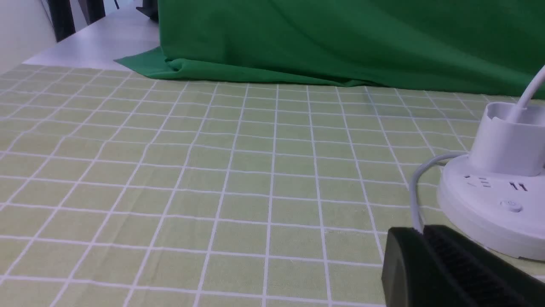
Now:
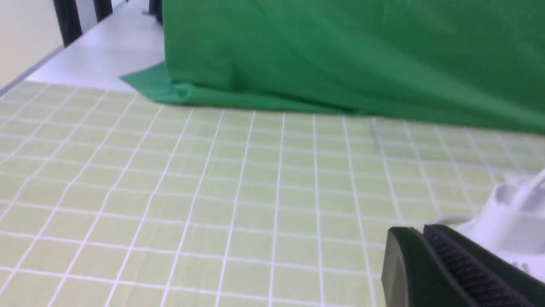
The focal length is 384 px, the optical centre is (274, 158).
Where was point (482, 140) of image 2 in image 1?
[473, 101]
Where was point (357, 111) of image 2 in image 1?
[348, 81]
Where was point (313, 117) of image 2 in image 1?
[306, 87]
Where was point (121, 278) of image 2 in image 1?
[115, 210]
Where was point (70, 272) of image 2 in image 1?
[62, 205]
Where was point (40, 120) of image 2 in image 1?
[35, 92]
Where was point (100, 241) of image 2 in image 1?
[95, 181]
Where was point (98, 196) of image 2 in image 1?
[94, 147]
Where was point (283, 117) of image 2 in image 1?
[277, 87]
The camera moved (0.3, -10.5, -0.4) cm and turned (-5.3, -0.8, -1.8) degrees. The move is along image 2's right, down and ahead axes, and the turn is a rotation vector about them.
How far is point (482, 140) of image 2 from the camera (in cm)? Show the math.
In image 1: (473, 101)
Lens distortion: small
Corrected for the turn = (473, 101) rotated by (5.3, 0.8, 1.8) degrees = (486, 70)
Parallax in y = 70 - 140 = -70 px
Pixels from centre = 70 - 158 = -88 px
Depth = (focal length * move down - pixels from centre * move ahead) / parallax = (384 * (-10.5) - (-88) * (-0.4)) / (-70) = (-4032 - 35.2) / (-70) = -4067.2 / (-70) = 58.1 cm
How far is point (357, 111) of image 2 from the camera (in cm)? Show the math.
In image 1: (348, 81)
Lens distortion: small
Corrected for the turn = (348, 81) rotated by (5.3, 0.8, 1.8) degrees = (358, 46)
Parallax in y = 46 - 111 = -65 px
Pixels from centre = 46 - 158 = -112 px
Depth = (focal length * move down - pixels from centre * move ahead) / parallax = (384 * (-10.5) - (-112) * (-0.4)) / (-65) = (-4032 - 44.8) / (-65) = -4076.8 / (-65) = 62.7 cm
